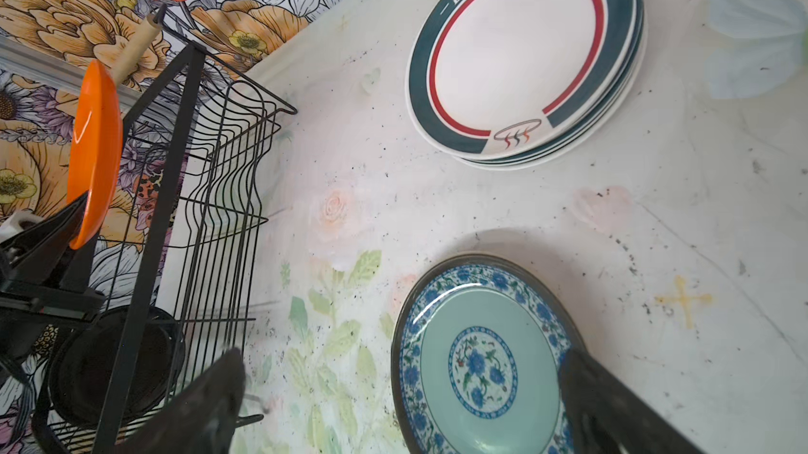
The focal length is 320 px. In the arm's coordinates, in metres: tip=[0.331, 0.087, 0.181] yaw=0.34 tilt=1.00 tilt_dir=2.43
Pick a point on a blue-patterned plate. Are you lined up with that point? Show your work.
Blue-patterned plate: at (484, 339)
Spot straight below the gripper: (544, 335)
Gap right in the image ~ -0.044 m
Gap up in the image ~ -0.004 m
Image right, in the arm's axes = (cos(yaw), sin(yaw)) = (cos(0.34), sin(0.34)) = (0.943, 0.333)
Image up, in the arm's axes = (-sin(yaw), cos(yaw)) = (-0.333, 0.943)
Move = gap right * image right + gap up * image up = -0.044 * (0.943, 0.333) + (-0.004) * (-0.333, 0.943) = (-0.040, -0.018) m
New position = tip + move = (0.331, 0.087) + (-0.040, -0.018) = (0.291, 0.069) m
Distance to move = sqrt((-0.040)**2 + (-0.018)**2) = 0.044 m
Lined up (within 0.02 m)? 0.044 >= 0.02, so no
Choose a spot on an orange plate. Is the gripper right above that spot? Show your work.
Orange plate: at (97, 125)
Spot straight below the gripper: (544, 335)
Gap right in the image ~ -0.265 m
Gap up in the image ~ 0.148 m
Image right, in the arm's axes = (cos(yaw), sin(yaw)) = (cos(0.34), sin(0.34)) = (0.943, 0.333)
Image up, in the arm's axes = (-sin(yaw), cos(yaw)) = (-0.333, 0.943)
Move = gap right * image right + gap up * image up = -0.265 * (0.943, 0.333) + 0.148 * (-0.333, 0.943) = (-0.299, 0.051) m
New position = tip + move = (0.331, 0.087) + (-0.299, 0.051) = (0.032, 0.138) m
Distance to move = sqrt((-0.299)**2 + 0.051**2) = 0.303 m
Lined up (within 0.02 m)? 0.303 >= 0.02, so no
